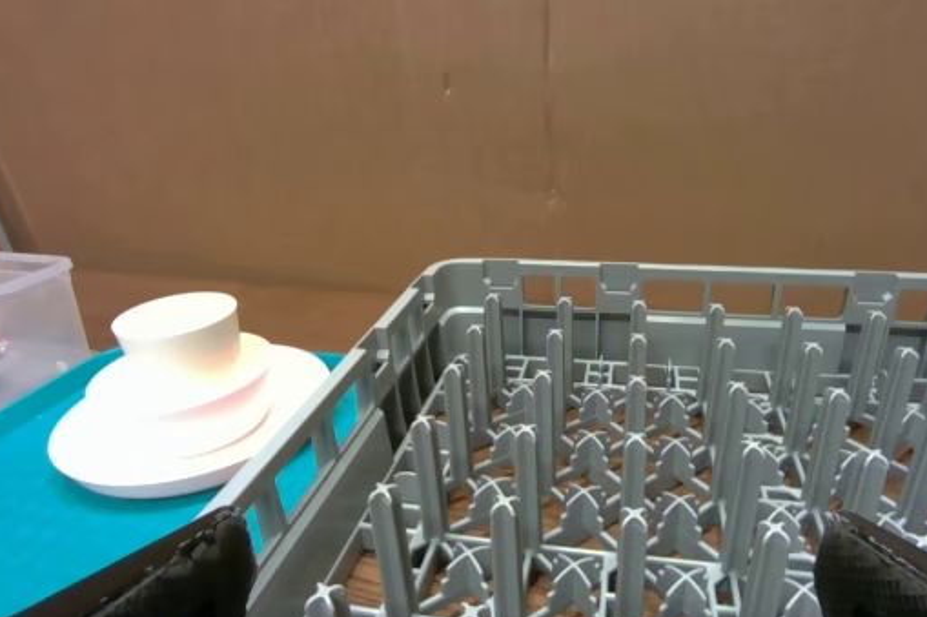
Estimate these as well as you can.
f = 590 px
Straight-line range from the fingertips to the teal tray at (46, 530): 15.9 inches.
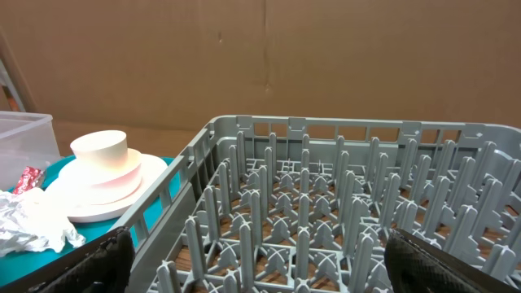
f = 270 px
Straight-line range from the fingertips to the white tissue wad: 14.4 inches.
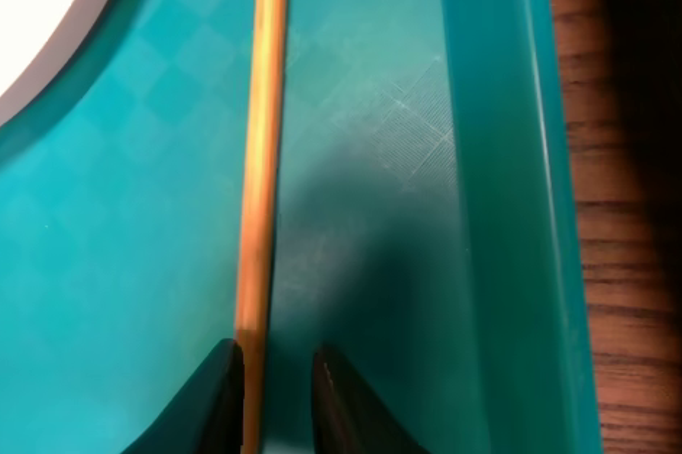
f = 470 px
Straight-line range from the fingertips to the teal tray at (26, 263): 2.9 inches.
